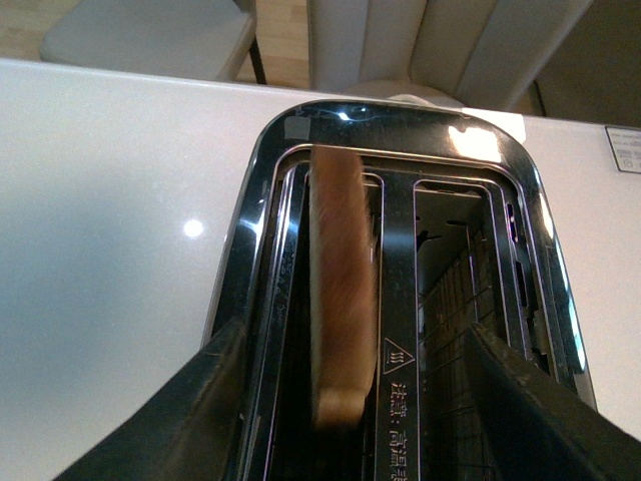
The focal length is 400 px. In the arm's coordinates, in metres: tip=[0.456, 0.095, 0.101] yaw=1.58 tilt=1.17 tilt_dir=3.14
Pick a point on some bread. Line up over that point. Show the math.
Bread: pixel (339, 291)
Where the gripper would land: (347, 351)
Gap right in the picture: about -0.003 m
Gap up in the picture: about 0.017 m
Picture right, in the arm's axes = (cos(yaw), sin(yaw)) = (cos(1.58), sin(1.58)) = (-0.009, 1.000)
Picture up, in the arm's axes = (-sin(yaw), cos(yaw)) = (-1.000, -0.009)
Move = gap right * picture right + gap up * picture up = -0.003 * (-0.009, 1.000) + 0.017 * (-1.000, -0.009) = (-0.017, -0.003) m
Target = tip + move = (0.456, 0.095) + (-0.017, -0.003) = (0.439, 0.092) m
Length of the move = sqrt((-0.017)^2 + (-0.003)^2) = 0.017 m
Already lined up (within 0.02 m)? 0.017 < 0.02, so yes
